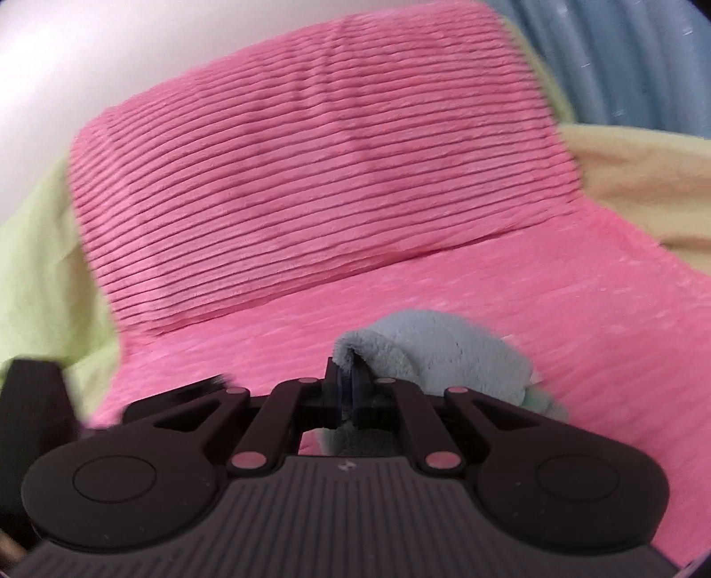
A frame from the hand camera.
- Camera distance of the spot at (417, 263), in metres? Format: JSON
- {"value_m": 0.475}
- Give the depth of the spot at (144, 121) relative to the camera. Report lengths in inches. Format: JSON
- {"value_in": 17.4}
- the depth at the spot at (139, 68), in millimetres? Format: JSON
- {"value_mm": 537}
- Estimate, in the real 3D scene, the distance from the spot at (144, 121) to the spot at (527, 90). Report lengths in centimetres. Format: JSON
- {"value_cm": 66.7}
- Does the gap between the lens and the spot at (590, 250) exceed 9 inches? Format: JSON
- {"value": true}
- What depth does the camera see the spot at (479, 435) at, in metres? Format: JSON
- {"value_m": 0.063}
